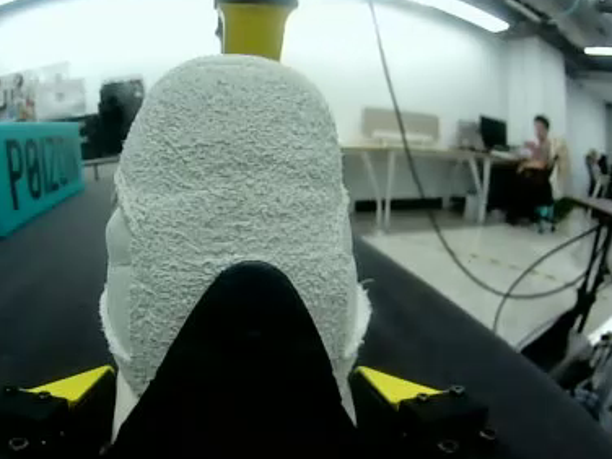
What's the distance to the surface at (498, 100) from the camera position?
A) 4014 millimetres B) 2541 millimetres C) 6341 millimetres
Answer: A) 4014 millimetres
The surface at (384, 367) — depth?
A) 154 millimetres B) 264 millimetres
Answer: A) 154 millimetres
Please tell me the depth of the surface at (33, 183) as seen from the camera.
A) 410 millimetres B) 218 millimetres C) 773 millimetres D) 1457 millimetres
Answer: A) 410 millimetres
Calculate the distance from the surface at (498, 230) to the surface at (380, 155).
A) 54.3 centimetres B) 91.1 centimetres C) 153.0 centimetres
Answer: C) 153.0 centimetres
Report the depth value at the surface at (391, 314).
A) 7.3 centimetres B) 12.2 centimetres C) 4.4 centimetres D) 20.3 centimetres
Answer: D) 20.3 centimetres
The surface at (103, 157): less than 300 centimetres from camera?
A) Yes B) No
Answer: A) Yes
